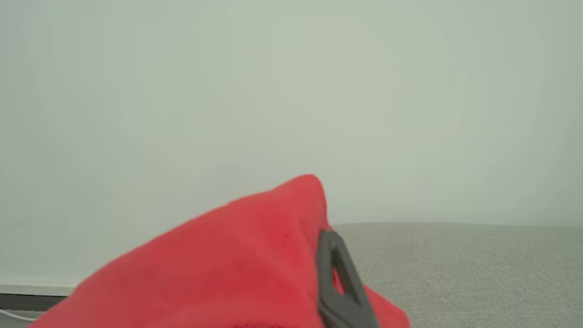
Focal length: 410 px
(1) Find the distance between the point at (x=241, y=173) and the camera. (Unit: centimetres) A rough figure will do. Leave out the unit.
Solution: 64
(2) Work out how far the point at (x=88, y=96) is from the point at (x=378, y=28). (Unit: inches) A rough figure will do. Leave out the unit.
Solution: 16
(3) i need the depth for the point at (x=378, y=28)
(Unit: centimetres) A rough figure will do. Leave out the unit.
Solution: 55
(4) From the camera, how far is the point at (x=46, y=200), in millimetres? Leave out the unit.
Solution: 652
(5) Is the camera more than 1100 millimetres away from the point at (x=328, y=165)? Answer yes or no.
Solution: no
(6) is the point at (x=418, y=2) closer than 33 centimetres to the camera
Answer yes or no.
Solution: no
